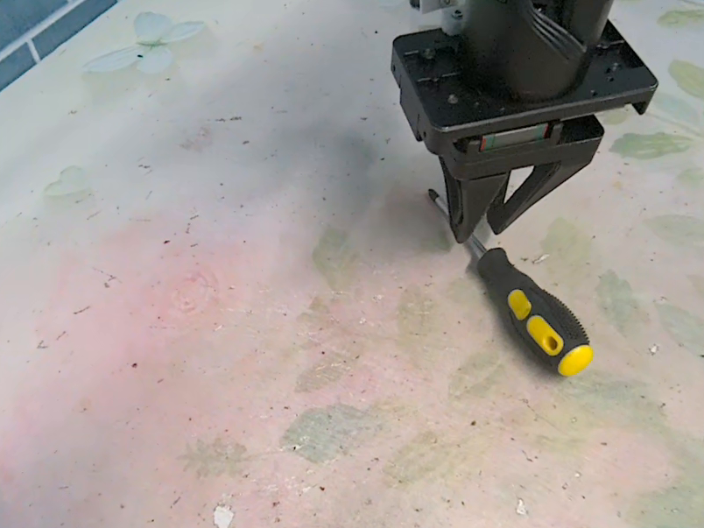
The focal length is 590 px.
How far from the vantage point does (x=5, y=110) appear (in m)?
0.512

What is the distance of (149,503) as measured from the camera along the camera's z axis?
10.65 inches

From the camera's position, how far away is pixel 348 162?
0.429 meters

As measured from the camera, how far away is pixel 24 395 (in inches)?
12.49

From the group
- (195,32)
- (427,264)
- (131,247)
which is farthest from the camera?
(195,32)

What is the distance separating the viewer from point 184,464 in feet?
0.928

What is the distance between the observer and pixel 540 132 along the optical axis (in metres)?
0.278

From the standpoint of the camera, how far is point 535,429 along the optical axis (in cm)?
28.4

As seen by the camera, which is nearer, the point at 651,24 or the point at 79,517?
the point at 79,517

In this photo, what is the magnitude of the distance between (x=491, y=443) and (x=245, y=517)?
0.402 feet

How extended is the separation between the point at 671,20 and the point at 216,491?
0.501 metres

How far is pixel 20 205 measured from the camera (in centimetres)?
42.9

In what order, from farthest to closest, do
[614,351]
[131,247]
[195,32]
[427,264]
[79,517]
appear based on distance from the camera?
[195,32], [131,247], [427,264], [614,351], [79,517]

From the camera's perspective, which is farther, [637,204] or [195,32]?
[195,32]

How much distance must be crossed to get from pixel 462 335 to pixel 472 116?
0.371ft

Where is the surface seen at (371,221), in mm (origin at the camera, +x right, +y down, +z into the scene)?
(11, -23, 388)

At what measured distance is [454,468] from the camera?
27.3cm

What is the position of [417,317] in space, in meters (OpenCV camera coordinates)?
(0.036, 0.030, 0.333)

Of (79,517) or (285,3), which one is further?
(285,3)

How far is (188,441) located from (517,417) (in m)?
0.167

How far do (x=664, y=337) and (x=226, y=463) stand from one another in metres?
0.235

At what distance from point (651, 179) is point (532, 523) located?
237 mm

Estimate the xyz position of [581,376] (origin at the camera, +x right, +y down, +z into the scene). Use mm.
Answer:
(117, 55, 302)
